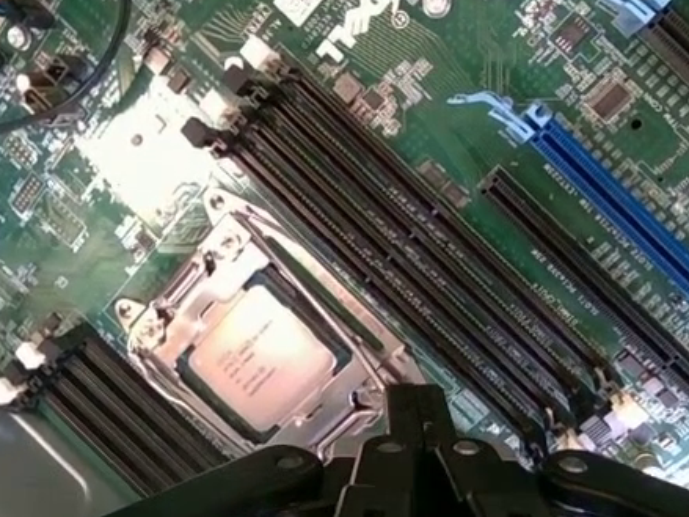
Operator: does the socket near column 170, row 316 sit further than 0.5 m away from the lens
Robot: No.
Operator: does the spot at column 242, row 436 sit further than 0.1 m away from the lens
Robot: Yes.
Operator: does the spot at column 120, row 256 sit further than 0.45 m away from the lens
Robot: No.
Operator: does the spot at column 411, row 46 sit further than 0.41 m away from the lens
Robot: No.
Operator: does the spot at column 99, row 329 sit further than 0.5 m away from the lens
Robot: No.
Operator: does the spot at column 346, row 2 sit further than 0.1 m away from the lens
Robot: Yes.
